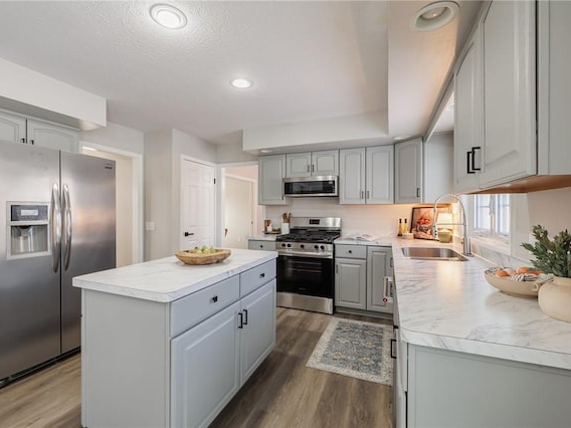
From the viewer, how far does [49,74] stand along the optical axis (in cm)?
224

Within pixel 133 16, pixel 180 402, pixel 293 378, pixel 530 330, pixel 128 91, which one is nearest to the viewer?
pixel 530 330

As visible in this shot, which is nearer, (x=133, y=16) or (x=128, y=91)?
(x=133, y=16)

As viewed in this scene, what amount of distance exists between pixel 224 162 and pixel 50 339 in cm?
319

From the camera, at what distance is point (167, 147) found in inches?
147

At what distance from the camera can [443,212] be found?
11.3 ft

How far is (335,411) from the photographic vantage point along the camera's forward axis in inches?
70.2

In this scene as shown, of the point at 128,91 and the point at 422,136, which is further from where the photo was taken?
the point at 422,136

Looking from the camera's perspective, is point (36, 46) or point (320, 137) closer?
point (36, 46)

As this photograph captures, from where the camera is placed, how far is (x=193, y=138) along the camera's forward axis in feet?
13.5

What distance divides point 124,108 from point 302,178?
223 cm

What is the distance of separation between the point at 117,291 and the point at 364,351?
2116 millimetres

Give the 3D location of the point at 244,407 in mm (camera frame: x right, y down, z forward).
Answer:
(-262, 1239, 1788)

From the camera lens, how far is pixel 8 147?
6.40 feet

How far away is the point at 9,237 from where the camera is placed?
1.96 metres

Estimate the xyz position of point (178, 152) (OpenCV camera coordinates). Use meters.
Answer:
(-1.47, -0.85, 3.81)

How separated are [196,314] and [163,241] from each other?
2.66 metres

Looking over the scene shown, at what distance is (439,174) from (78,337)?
3.91 metres

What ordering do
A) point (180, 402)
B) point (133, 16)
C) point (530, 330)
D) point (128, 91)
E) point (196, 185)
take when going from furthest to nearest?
point (196, 185) > point (128, 91) > point (133, 16) > point (180, 402) > point (530, 330)

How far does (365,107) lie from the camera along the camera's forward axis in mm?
3017

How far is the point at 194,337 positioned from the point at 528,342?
1.30 metres

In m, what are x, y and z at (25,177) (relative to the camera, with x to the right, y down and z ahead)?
(-1.94, -0.27, 2.04)

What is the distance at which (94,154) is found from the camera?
4.09m
